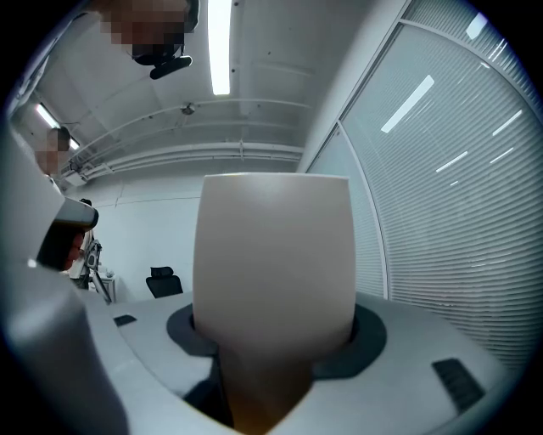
camera-to-spot at [331, 108] distance	1.1 meters
straight-line distance the spot at [382, 226] to the spot at [331, 108]	1.4 meters
farther object (the spot at [186, 161] | the spot at [366, 137])	the spot at [186, 161]
less depth (the spot at [182, 166] vs the spot at [382, 226])	the spot at [382, 226]
the spot at [323, 152] distance to camera	1.5 meters
depth reading for the spot at [281, 131]	2.4 meters
